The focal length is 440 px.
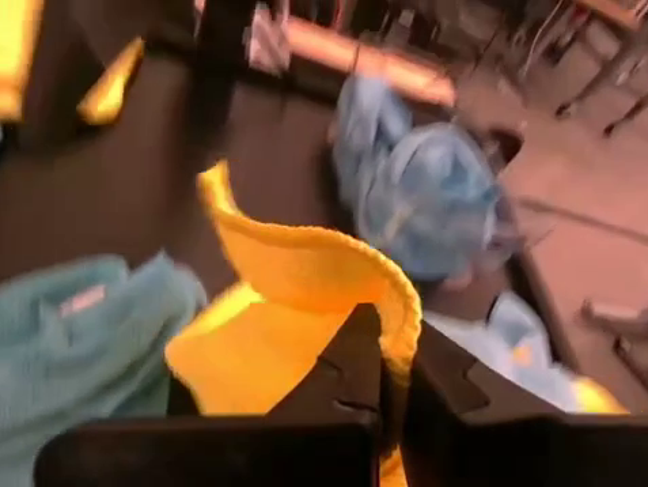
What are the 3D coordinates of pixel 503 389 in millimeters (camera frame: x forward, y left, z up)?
(64, -27, -22)

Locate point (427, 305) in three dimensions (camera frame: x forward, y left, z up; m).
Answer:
(0.412, -0.097, -0.058)

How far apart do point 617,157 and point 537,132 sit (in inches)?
34.27

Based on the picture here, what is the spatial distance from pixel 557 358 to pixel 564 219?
7.476ft

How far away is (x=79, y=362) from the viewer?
227 mm

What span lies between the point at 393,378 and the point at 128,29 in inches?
5.37

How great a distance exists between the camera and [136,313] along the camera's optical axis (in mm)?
265

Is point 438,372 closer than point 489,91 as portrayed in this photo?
Yes

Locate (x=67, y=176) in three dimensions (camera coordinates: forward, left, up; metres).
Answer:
(0.342, 0.197, 0.051)

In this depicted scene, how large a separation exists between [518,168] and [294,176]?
2.41 meters

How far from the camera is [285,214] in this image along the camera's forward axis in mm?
410

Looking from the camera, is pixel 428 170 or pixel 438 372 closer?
pixel 438 372

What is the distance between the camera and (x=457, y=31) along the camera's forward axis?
79.09 inches

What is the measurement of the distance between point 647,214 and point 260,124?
3.29m

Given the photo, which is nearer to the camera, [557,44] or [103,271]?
[103,271]

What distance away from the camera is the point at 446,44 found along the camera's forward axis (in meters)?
2.06

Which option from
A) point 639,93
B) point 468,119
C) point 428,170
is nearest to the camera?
point 428,170

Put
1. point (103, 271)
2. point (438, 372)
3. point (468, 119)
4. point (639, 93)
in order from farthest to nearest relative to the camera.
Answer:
point (639, 93) > point (468, 119) > point (103, 271) > point (438, 372)

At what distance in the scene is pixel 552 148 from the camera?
2.87 m

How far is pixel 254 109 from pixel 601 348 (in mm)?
1977

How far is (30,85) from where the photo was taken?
12.7cm

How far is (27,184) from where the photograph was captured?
32.4 centimetres

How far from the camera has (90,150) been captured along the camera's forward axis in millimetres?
364
